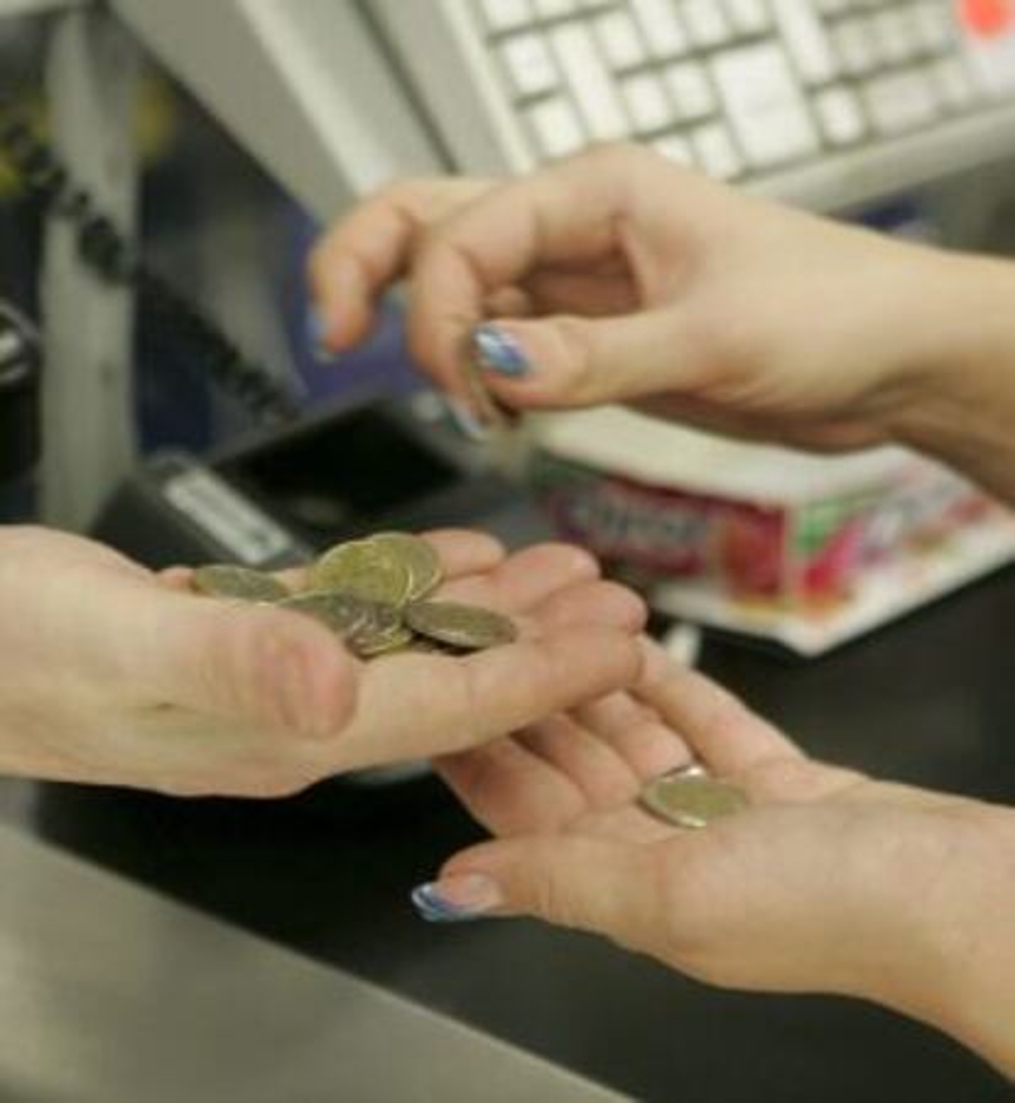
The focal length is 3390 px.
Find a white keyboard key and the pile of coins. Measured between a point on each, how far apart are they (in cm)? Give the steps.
White keyboard key: pixel (763, 106), depth ≈ 98.8 cm
Pile of coins: pixel (371, 599), depth ≈ 78.0 cm
Gap in the image plane ≈ 17.6 cm
Depth gap = 98.8 - 78.0 = 20.8 cm
Distance = √(gap in the image plane² + depth gap²) = √(17.6² + 20.8²) = 27.2 cm
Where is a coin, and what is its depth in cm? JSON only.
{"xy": [692, 797], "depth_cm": 78.6}
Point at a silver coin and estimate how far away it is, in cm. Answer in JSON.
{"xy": [236, 584], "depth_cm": 77.3}
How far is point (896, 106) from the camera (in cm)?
101.6
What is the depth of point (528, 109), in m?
0.946
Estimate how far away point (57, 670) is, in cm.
70.5
